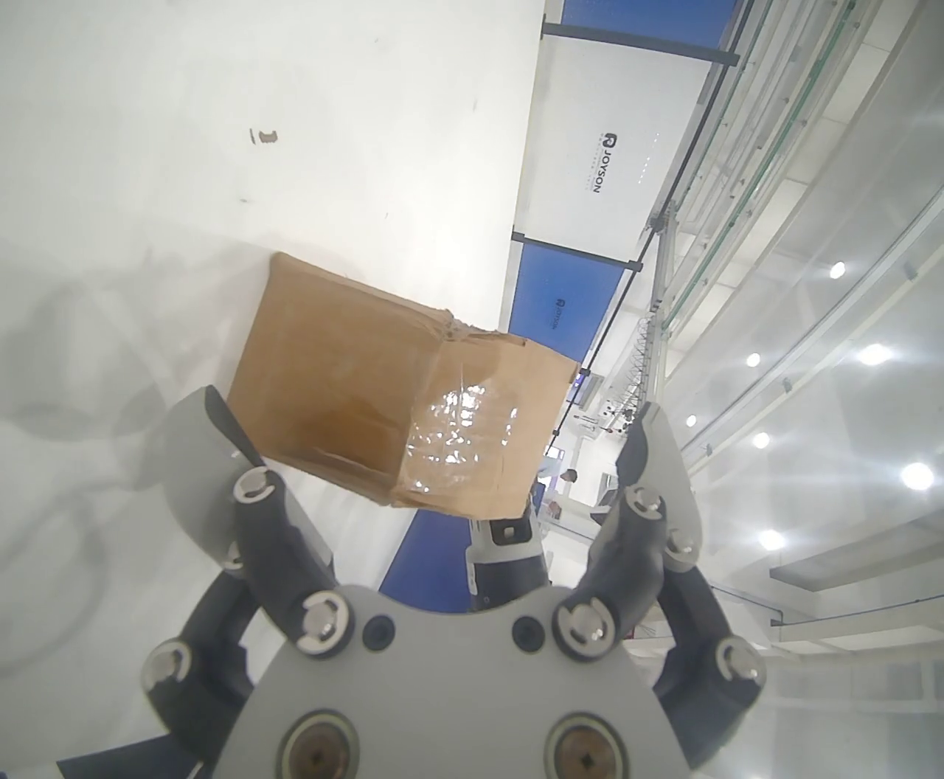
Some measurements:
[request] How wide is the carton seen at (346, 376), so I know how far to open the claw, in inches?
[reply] 2.7 inches
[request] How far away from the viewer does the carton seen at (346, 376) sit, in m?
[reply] 0.125 meters
